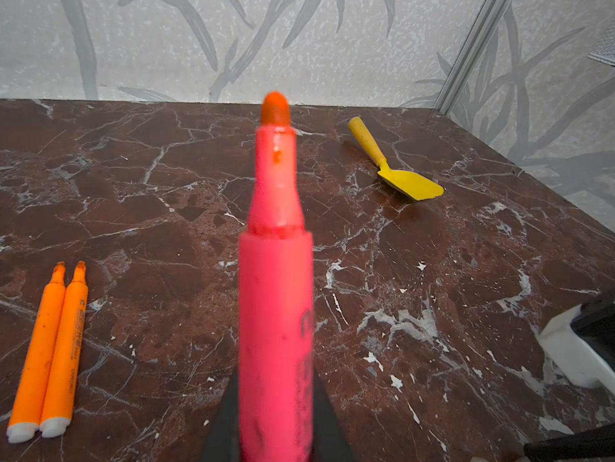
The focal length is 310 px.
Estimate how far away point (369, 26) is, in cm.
62.3
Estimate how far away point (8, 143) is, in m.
0.369
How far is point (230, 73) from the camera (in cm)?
57.4
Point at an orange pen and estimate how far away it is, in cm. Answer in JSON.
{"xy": [23, 426], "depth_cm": 17.3}
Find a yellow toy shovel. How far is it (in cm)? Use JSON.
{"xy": [404, 180], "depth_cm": 46.7}
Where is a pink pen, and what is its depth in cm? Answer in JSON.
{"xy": [274, 240], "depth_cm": 5.5}
